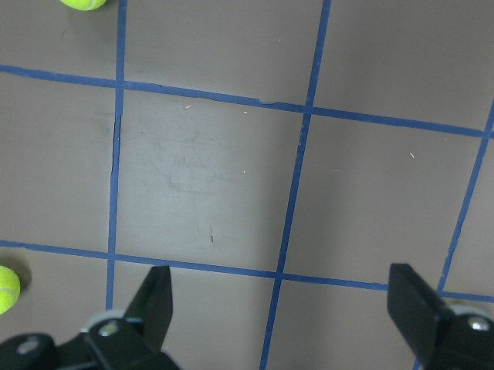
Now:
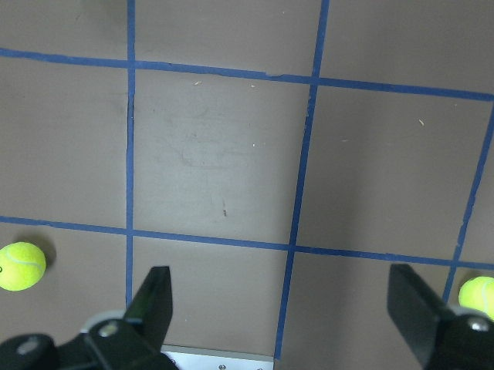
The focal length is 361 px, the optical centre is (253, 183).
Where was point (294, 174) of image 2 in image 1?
[284, 202]
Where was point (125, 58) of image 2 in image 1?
[113, 77]
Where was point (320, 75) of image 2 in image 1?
[314, 105]
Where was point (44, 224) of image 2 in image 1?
[19, 246]
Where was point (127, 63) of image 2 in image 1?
[115, 83]
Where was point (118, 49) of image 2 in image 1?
[106, 68]
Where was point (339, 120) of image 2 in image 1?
[331, 150]
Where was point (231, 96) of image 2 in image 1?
[223, 122]
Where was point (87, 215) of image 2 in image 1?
[66, 238]
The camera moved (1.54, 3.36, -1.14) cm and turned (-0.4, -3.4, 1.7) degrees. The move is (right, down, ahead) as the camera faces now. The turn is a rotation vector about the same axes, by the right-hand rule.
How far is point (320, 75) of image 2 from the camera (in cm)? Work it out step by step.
Match in image 1: (314, 105)
Lens distortion: small
Corrected for the turn = (314, 105) rotated by (0.4, 3.4, -1.7) degrees = (334, 99)
Parallax in y = 99 - 75 = 24 px
Pixels from centre = 99 - 183 = -84 px
Depth = (focal length · move down - pixels from centre · move ahead) / parallax = (361 · 3.36 - (-84) · (-1.14)) / 24 = (1212.96 - 95.76) / 24 = 1117.2 / 24 = 46.6 cm
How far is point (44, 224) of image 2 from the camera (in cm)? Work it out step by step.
Match in image 1: (19, 246)
Lens distortion: small
Corrected for the turn = (19, 246) rotated by (0.4, 3.4, -1.7) degrees = (50, 248)
Parallax in y = 248 - 224 = 24 px
Pixels from centre = 248 - 183 = 65 px
Depth = (focal length · move down - pixels from centre · move ahead) / parallax = (361 · 3.36 - 65 · (-1.14)) / 24 = (1212.96 - (-74.1)) / 24 = 1287.06 / 24 = 53.6 cm
